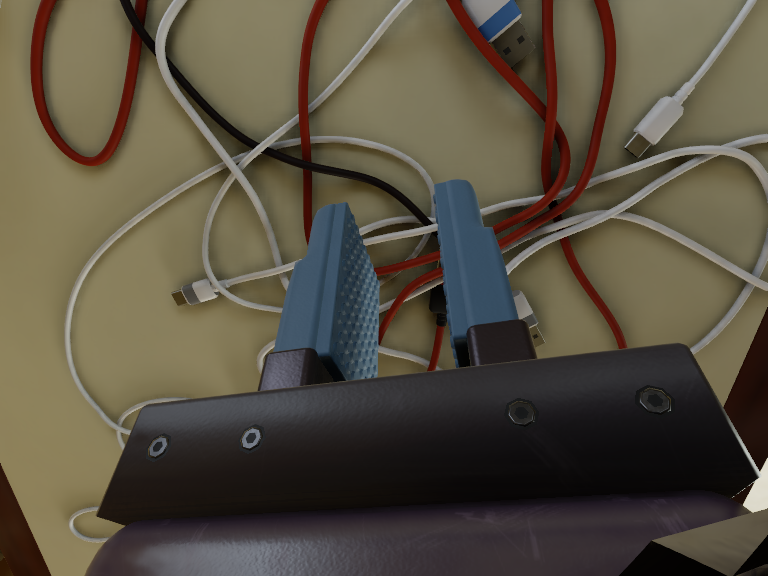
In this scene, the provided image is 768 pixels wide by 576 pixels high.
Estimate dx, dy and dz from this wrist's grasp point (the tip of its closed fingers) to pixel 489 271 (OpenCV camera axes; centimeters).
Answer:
(1.6, 1.2, -4.3)

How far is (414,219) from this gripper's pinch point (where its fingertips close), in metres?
0.059

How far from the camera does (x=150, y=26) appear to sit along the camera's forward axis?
167mm

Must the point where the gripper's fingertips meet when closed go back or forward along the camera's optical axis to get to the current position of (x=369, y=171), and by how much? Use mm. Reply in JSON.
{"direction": "forward", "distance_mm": 54}

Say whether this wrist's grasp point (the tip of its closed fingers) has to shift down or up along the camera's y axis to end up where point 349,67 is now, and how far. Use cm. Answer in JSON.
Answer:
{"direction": "up", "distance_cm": 7.4}

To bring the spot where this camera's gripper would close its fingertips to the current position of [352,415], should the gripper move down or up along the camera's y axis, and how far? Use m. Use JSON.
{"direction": "down", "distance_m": 0.036}

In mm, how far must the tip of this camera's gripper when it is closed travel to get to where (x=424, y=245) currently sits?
65

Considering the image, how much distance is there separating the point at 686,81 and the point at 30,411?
1.258 ft

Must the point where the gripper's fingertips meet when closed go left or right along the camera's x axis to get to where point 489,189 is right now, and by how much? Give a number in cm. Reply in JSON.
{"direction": "right", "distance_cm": 4.1}

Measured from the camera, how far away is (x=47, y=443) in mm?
263

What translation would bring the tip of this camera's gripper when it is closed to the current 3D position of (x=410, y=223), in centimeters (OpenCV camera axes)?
(0.6, -1.5, 6.2)

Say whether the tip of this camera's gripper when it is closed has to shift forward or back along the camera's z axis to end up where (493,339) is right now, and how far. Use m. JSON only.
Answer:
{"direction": "back", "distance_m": 0.055}

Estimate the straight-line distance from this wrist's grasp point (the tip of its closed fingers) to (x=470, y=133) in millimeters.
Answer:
75

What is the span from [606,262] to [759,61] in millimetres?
93

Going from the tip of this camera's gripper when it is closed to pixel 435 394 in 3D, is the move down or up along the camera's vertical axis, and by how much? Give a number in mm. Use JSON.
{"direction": "down", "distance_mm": 32}

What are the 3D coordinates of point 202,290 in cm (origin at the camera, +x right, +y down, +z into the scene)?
(-9.1, 0.1, 20.6)

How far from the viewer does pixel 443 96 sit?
0.171 metres

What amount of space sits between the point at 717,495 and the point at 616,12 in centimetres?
17.4

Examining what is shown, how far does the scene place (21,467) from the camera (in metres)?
0.273

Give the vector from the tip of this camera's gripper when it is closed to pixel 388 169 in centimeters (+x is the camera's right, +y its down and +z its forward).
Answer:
(-0.4, -3.8, 5.3)
